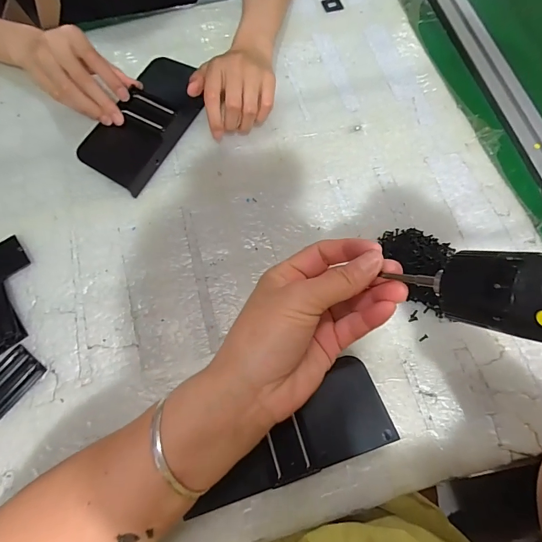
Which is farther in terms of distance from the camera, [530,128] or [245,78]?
[530,128]

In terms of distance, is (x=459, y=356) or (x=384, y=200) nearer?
(x=459, y=356)

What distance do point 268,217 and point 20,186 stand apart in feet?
0.840

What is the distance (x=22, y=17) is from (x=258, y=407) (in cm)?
140.1

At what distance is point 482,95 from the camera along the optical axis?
1.391ft

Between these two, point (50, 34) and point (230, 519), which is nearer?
point (230, 519)

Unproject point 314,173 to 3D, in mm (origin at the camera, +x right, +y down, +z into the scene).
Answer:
(45, -102, 375)

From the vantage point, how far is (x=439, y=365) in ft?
1.015

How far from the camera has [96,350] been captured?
31.0 centimetres

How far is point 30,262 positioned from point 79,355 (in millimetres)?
103

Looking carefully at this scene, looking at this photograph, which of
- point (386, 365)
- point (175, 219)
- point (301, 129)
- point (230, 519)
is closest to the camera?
point (230, 519)

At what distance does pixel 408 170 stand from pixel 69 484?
381 millimetres

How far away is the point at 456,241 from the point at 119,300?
0.324 m

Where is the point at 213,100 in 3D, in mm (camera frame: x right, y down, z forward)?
(-53, -157, 329)

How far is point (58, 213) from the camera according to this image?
357 millimetres

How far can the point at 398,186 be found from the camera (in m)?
0.369

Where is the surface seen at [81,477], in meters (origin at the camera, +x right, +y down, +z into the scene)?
(-0.103, 0.112, 0.194)

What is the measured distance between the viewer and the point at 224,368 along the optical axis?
0.639ft

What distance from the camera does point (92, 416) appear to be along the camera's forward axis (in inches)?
11.57

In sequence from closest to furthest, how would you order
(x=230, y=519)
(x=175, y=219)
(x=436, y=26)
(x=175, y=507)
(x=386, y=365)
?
(x=175, y=507)
(x=230, y=519)
(x=386, y=365)
(x=175, y=219)
(x=436, y=26)

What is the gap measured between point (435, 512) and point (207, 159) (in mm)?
444

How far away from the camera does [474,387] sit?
0.989ft

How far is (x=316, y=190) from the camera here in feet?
1.207
